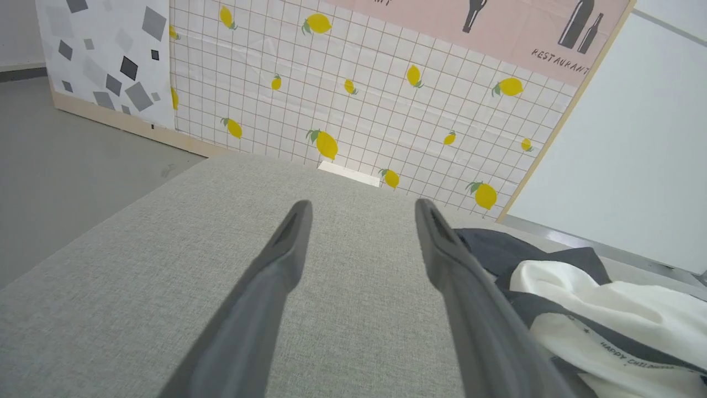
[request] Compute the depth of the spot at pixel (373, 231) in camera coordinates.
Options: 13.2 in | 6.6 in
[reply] 13.2 in
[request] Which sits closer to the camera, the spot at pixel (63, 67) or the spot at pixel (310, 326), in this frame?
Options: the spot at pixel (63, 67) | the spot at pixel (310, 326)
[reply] the spot at pixel (310, 326)
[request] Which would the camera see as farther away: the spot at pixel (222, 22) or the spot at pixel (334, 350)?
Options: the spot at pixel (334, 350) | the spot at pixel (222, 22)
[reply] the spot at pixel (222, 22)
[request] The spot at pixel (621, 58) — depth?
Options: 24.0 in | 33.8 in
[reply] 33.8 in
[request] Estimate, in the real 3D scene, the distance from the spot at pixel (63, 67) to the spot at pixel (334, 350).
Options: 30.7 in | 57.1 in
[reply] 57.1 in
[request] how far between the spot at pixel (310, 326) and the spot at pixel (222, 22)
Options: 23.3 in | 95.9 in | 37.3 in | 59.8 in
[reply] 37.3 in
